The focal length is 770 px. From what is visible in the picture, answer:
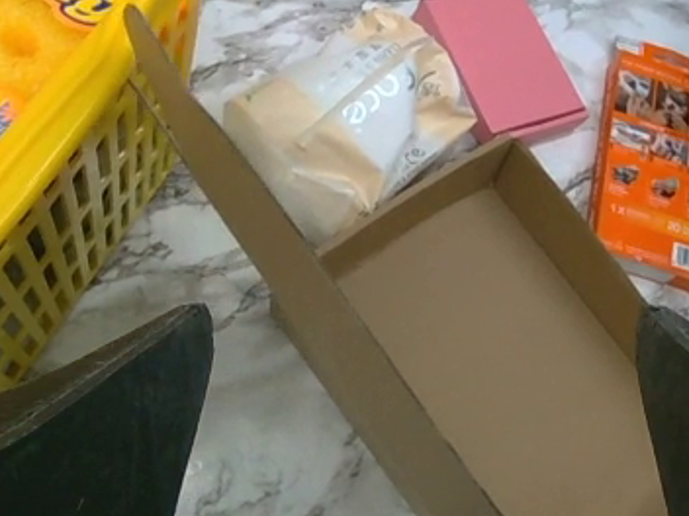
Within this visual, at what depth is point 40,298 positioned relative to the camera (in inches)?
15.32

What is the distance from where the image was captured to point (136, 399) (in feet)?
0.399

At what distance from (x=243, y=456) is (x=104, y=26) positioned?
272 millimetres

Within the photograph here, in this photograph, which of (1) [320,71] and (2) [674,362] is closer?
(2) [674,362]

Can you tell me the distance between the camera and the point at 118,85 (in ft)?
0.865

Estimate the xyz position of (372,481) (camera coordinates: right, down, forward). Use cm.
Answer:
(1.8, 13.2, 45.9)

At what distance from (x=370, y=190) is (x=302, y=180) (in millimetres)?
41

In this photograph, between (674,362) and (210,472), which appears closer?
(674,362)

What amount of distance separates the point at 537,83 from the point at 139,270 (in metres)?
0.301

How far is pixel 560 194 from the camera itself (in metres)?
0.479

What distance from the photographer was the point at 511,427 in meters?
0.480

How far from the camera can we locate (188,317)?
5.67 inches

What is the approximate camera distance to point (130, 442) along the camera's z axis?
0.119 m

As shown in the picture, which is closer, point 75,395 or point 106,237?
point 75,395

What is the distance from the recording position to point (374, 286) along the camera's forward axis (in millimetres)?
501

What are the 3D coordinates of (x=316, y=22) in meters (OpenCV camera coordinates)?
(-0.020, -0.174, 0.566)

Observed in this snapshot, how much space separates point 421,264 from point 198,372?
37.1 centimetres

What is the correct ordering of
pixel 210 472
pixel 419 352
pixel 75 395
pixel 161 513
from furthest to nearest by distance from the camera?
1. pixel 419 352
2. pixel 210 472
3. pixel 161 513
4. pixel 75 395

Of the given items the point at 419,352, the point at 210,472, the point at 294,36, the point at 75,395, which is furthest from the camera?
the point at 294,36

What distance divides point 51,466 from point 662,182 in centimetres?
51.2

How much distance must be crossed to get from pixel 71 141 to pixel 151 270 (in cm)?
24.2

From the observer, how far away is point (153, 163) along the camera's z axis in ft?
1.496

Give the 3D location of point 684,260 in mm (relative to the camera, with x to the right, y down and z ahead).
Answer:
(237, 3, 510)
